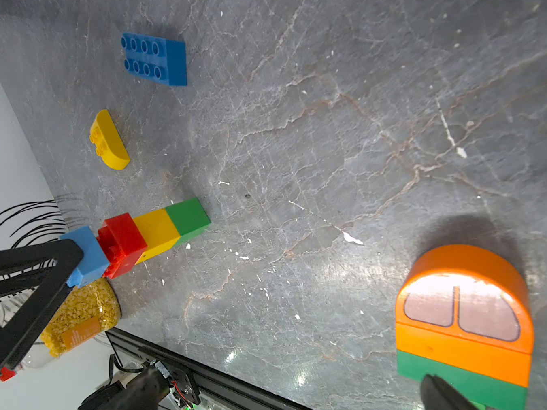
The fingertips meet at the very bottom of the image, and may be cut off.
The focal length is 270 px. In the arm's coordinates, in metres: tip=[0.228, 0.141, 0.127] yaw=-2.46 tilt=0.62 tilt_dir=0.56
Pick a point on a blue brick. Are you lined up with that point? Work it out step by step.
Blue brick: at (154, 60)
Going straight down, the gripper lands at: (395, 256)
Offset right in the picture: about -0.213 m
Offset up in the picture: about 0.124 m
Picture right, in the arm's axes = (cos(yaw), sin(yaw)) = (cos(-2.46), sin(-2.46)) = (-0.777, -0.630)
Picture up, in the arm's axes = (-sin(yaw), cos(yaw)) = (0.630, -0.777)
Move = offset right * picture right + offset up * picture up = -0.213 * (-0.777, -0.630) + 0.124 * (0.630, -0.777) = (0.244, 0.038) m
Goal = tip + move = (0.228, 0.141) + (0.244, 0.038) = (0.472, 0.179) m
Distance to move = sqrt(0.244^2 + 0.038^2) = 0.247 m
Lined up (within 0.02 m)? 0.247 >= 0.02, so no
